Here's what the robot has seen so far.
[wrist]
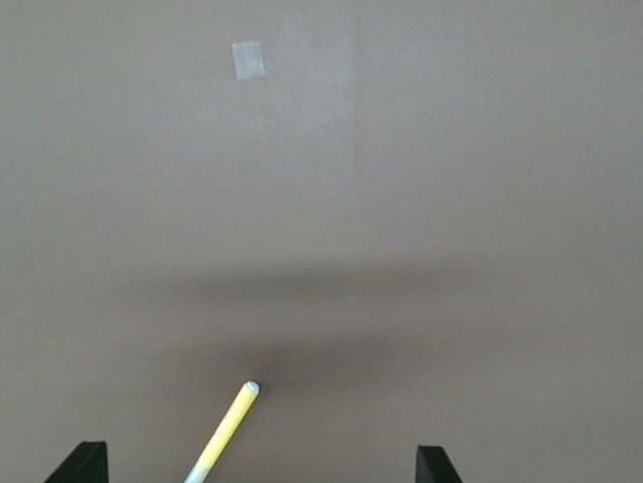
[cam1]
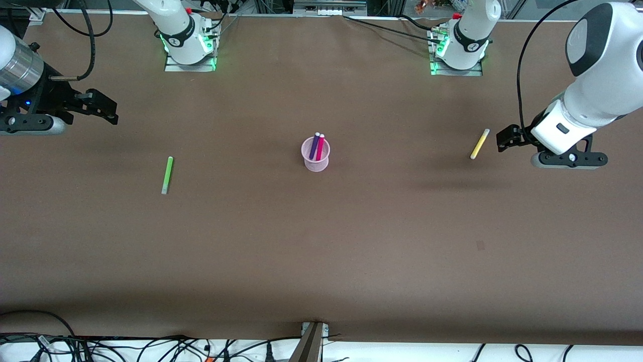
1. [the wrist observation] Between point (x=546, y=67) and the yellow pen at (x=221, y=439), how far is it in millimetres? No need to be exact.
447mm
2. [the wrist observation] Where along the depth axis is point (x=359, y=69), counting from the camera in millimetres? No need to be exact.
456mm
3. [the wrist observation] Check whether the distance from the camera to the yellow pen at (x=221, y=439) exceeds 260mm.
yes
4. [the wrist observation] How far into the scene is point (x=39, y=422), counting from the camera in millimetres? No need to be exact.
497mm
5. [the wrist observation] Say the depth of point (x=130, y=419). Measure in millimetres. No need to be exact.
498mm
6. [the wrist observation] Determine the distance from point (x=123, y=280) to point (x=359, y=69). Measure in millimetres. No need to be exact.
287mm
